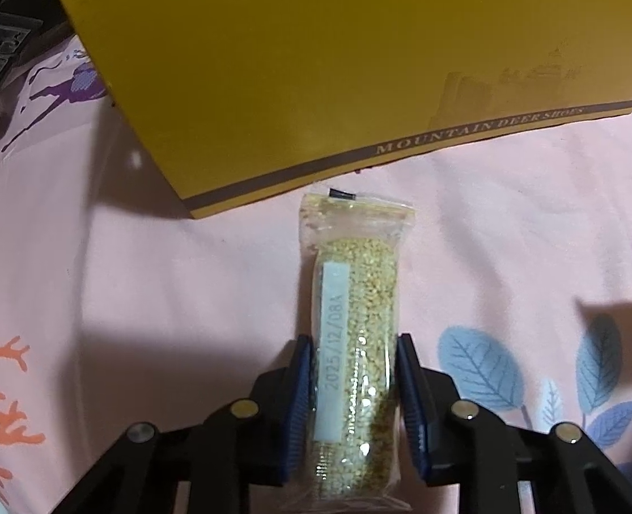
depth excess of the surface at (499, 224) over the surface at (98, 15): 0.08 m
the surface at (579, 404) distance to camera: 0.11 m
the surface at (413, 286) camera depth: 0.14 m
